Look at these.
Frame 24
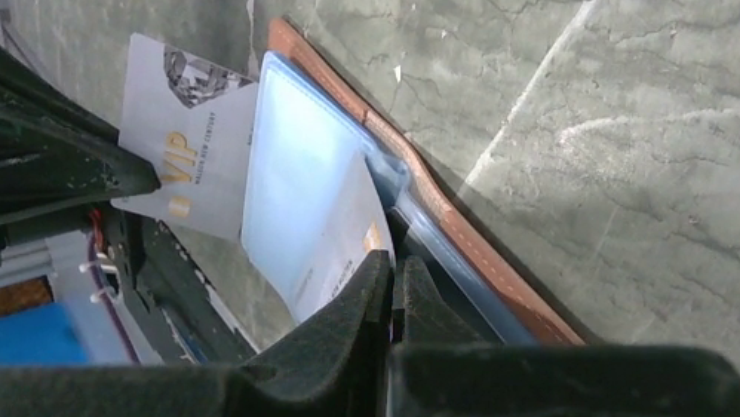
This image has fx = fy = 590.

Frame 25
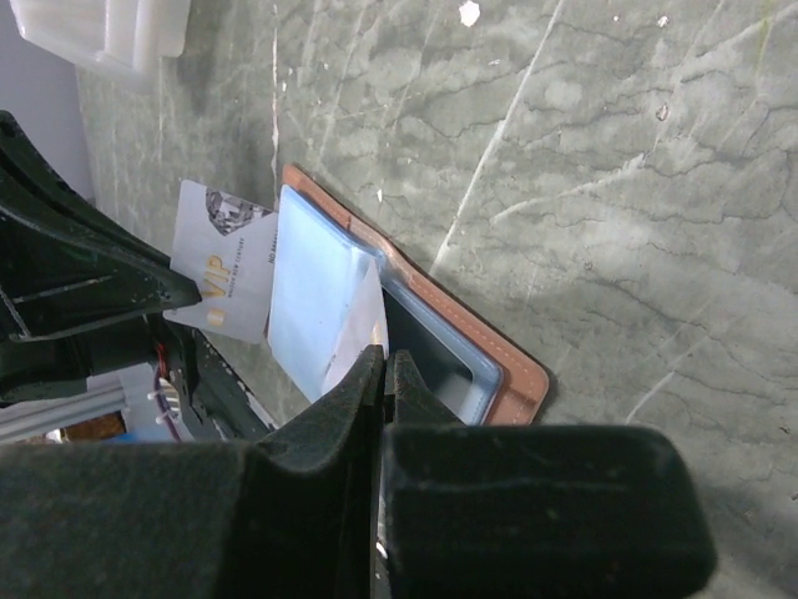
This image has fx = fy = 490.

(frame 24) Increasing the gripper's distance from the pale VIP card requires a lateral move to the right.
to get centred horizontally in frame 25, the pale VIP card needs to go right.
